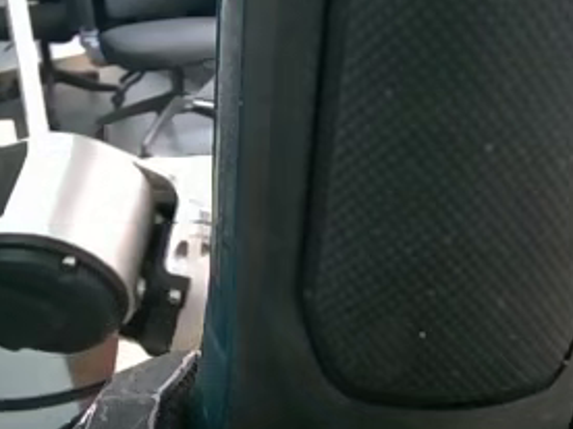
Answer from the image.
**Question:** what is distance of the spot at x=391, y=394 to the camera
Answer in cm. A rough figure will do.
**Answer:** around 6 cm

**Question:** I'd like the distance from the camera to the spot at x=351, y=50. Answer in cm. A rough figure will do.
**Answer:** around 6 cm

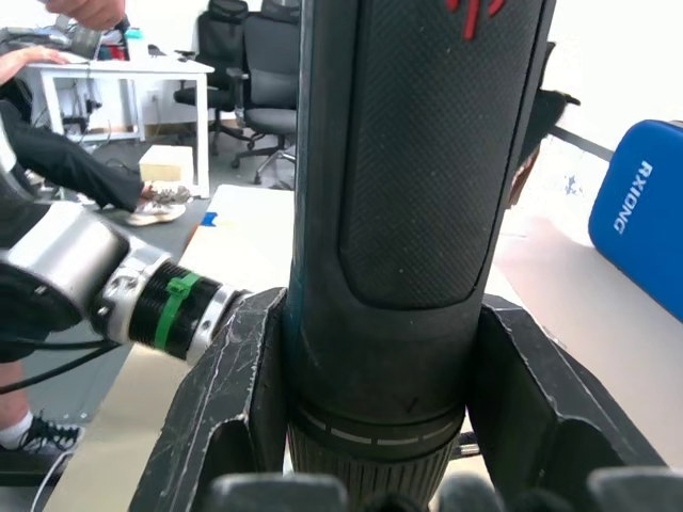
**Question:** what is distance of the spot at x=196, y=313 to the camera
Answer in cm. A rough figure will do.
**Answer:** around 25 cm

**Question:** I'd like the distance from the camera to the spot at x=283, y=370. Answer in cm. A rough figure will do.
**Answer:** around 8 cm

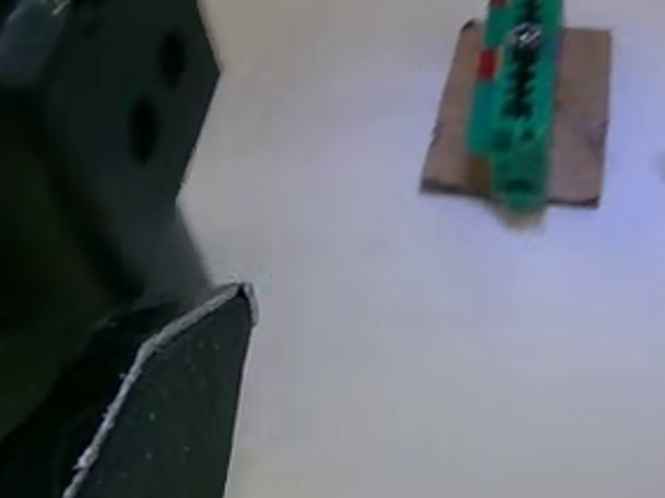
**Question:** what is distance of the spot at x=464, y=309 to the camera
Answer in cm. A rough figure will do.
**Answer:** around 13 cm

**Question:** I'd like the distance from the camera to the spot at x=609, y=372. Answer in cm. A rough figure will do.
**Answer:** around 12 cm

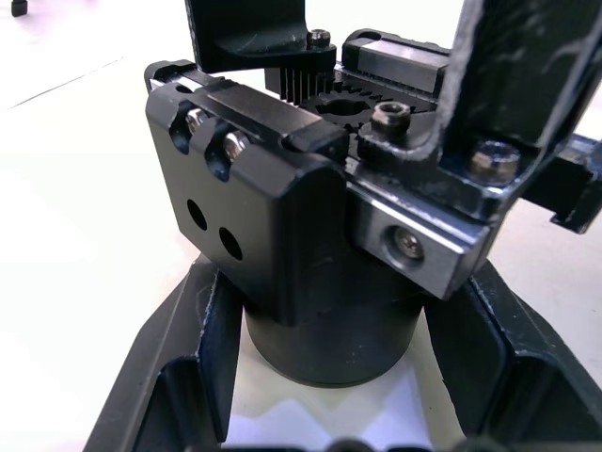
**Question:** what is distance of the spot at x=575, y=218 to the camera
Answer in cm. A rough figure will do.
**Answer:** around 6 cm

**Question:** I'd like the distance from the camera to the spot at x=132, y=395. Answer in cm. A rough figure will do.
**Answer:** around 5 cm

